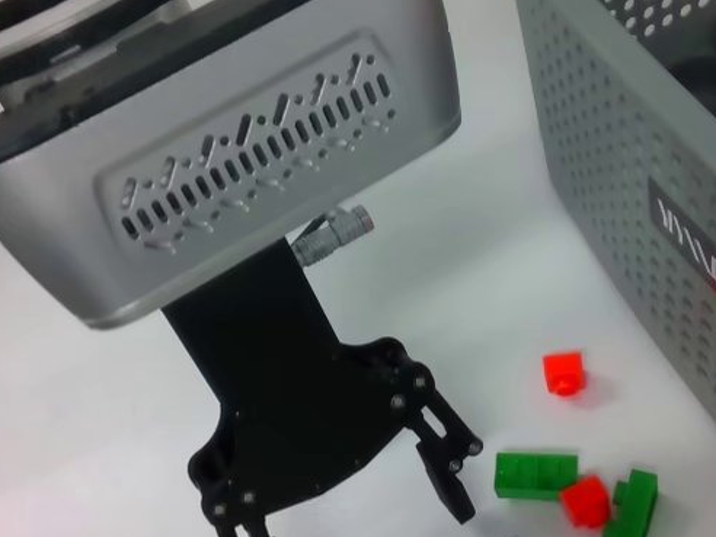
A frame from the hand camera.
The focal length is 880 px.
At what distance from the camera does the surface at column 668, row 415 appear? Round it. 14 inches
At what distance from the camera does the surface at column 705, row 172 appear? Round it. 10 inches
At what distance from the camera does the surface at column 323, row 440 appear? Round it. 11 inches
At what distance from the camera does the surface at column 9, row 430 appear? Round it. 17 inches
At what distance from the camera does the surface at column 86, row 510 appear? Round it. 16 inches
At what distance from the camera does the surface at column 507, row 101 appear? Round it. 19 inches
